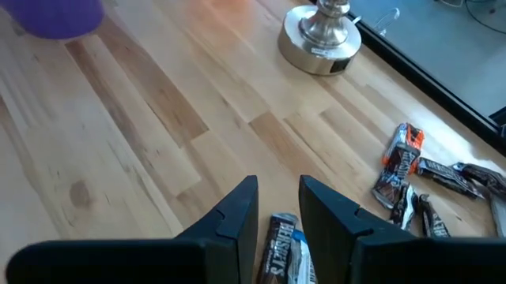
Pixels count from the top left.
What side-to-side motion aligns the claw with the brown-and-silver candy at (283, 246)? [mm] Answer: Should be 14mm right.
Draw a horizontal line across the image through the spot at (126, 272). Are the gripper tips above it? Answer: Yes.
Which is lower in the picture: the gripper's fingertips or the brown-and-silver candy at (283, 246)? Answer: In the picture, the brown-and-silver candy at (283, 246) appears lower than the gripper's fingertips.
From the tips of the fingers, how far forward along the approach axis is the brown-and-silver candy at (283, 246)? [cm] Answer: 10.6cm ahead.
